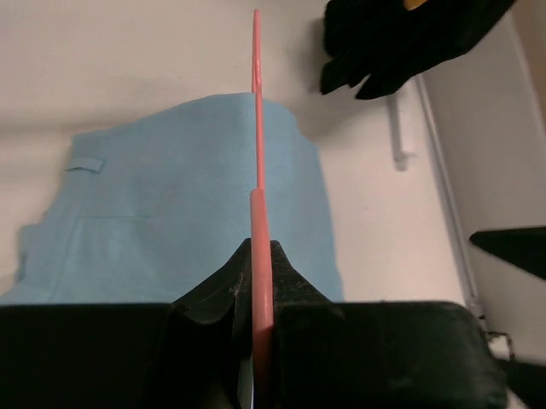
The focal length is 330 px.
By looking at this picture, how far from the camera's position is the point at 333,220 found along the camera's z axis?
0.518m

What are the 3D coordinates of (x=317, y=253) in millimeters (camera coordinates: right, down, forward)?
(61, 64, 484)

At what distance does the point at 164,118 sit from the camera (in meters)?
0.411

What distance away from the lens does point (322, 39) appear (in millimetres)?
564

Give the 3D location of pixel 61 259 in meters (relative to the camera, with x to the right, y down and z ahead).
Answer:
(-0.226, 0.053, 0.350)

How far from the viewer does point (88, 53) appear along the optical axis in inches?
15.70

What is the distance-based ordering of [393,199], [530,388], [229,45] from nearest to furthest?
[530,388], [229,45], [393,199]

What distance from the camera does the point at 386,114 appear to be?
60.4 centimetres

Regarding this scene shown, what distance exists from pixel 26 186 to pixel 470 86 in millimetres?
718

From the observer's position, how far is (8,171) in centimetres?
34.7

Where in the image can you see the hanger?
[259, 170]

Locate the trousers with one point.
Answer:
(171,230)

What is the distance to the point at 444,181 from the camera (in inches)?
25.97

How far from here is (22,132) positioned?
0.358 meters

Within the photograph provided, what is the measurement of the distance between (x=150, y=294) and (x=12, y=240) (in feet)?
0.490

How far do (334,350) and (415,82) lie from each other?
2.440ft

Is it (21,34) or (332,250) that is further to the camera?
(332,250)

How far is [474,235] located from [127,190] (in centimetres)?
34.6

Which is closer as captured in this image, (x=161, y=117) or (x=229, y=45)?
(x=161, y=117)
